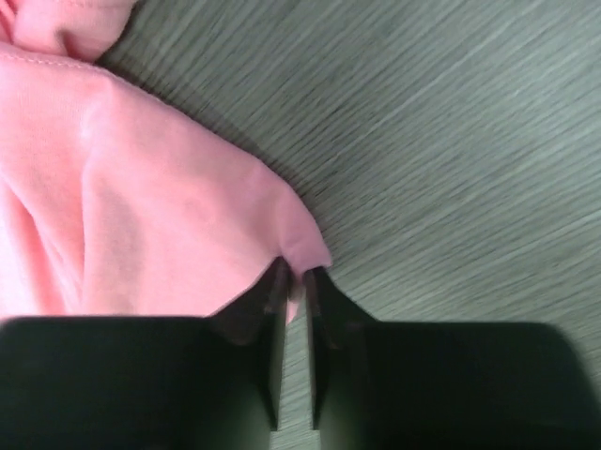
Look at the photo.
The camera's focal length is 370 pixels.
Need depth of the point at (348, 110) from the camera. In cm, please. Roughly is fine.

About 12 centimeters

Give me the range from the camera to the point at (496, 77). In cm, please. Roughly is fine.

About 11 centimeters

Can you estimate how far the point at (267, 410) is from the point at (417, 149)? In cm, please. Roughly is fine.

About 9 centimeters

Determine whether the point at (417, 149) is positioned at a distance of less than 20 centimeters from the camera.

Yes

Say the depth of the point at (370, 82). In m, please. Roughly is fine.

About 0.12 meters

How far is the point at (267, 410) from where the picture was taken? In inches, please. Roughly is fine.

About 3 inches

